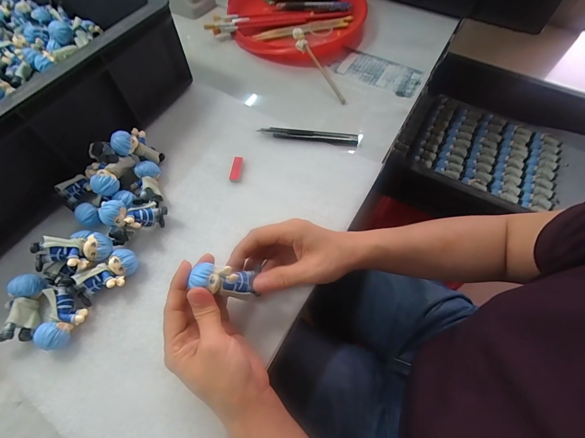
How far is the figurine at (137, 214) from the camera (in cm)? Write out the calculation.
Endpoints: (98, 210), (166, 214)
Physical size ≈ 7.4 cm
Size in pixels = sqrt((166 - 98)^2 + (214 - 210)^2) = 68 px
Focal length ≈ 300 px
Depth = focal length * physical size / size in pixels = 300 * 7.4 / 68 = 32.6 cm
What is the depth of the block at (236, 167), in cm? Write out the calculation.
Endpoints: (239, 156), (233, 182)
Physical size ≈ 3.4 cm
Size in pixels = sqrt((239 - 233)^2 + (182 - 156)^2) = 27 px
Depth = focal length * physical size / size in pixels = 300 * 3.4 / 27 = 37.8 cm
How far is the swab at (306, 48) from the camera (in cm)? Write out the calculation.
Endpoints: (295, 28), (342, 104)
Physical size ≈ 14.1 cm
Size in pixels = sqrt((342 - 295)^2 + (104 - 28)^2) = 89 px
Depth = focal length * physical size / size in pixels = 300 * 14.1 / 89 = 47.5 cm
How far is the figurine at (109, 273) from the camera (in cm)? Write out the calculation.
Endpoints: (78, 294), (137, 257)
Physical size ≈ 7.1 cm
Size in pixels = sqrt((137 - 78)^2 + (294 - 257)^2) = 70 px
Depth = focal length * physical size / size in pixels = 300 * 7.1 / 70 = 30.4 cm
